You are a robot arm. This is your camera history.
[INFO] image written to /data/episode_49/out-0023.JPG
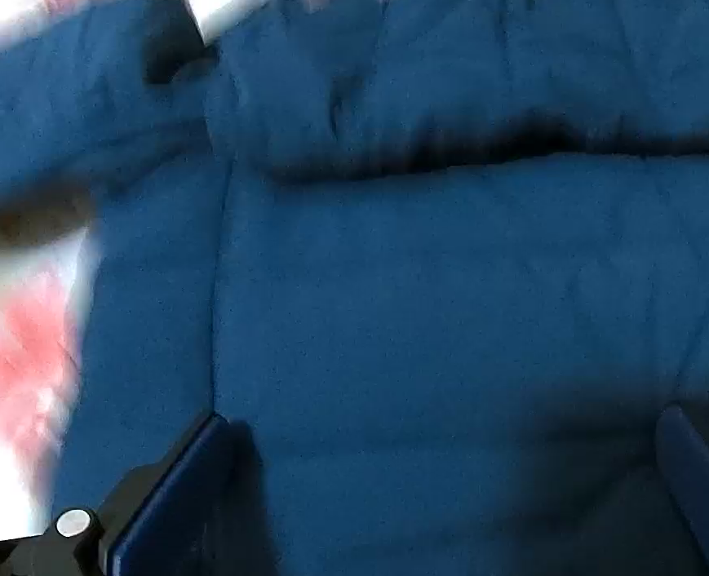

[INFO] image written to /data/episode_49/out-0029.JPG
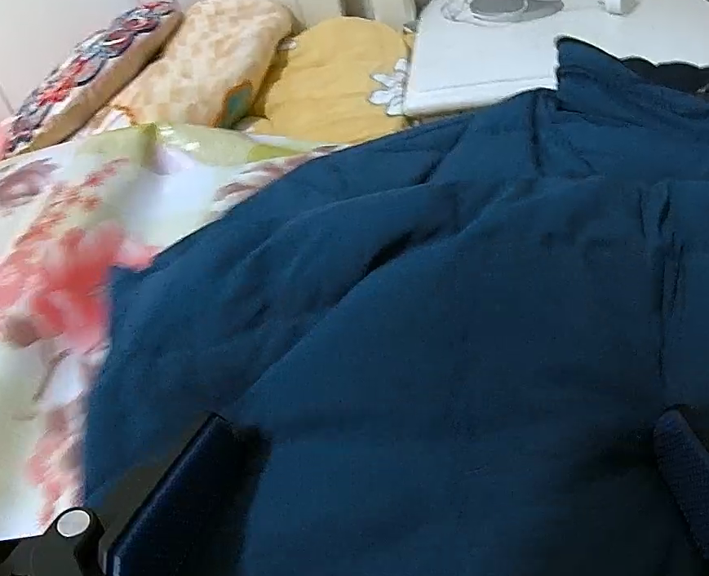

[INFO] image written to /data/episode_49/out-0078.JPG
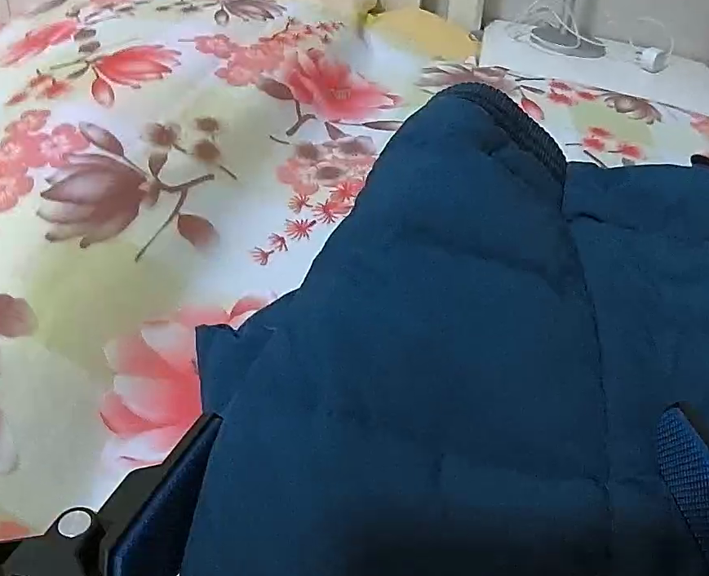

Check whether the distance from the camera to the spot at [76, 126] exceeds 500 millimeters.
no
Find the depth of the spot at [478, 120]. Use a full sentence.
The distance between the lens and the spot at [478, 120] is 164 millimeters.
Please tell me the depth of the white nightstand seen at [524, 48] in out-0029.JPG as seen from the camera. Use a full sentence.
From the lens, the white nightstand seen at [524, 48] in out-0029.JPG is about 597 millimeters away.
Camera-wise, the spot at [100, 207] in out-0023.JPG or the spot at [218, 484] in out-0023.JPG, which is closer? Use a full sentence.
Of the spot at [100, 207] in out-0023.JPG and the spot at [218, 484] in out-0023.JPG, the shallower in depth is the spot at [218, 484] in out-0023.JPG.
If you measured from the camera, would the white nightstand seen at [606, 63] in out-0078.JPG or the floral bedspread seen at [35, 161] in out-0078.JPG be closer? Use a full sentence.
Comparing the white nightstand seen at [606, 63] in out-0078.JPG with the floral bedspread seen at [35, 161] in out-0078.JPG, the nearer to the camera is the floral bedspread.
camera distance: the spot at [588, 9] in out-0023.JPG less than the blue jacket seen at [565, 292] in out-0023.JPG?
no
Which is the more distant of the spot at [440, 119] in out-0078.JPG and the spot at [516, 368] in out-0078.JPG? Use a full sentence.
For the spot at [440, 119] in out-0078.JPG versus the spot at [516, 368] in out-0078.JPG, the deeper object is the spot at [440, 119] in out-0078.JPG.
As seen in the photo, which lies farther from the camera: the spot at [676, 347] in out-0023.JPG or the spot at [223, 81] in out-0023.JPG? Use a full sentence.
Out of the spot at [676, 347] in out-0023.JPG and the spot at [223, 81] in out-0023.JPG, the one further from the camera is the spot at [223, 81] in out-0023.JPG.
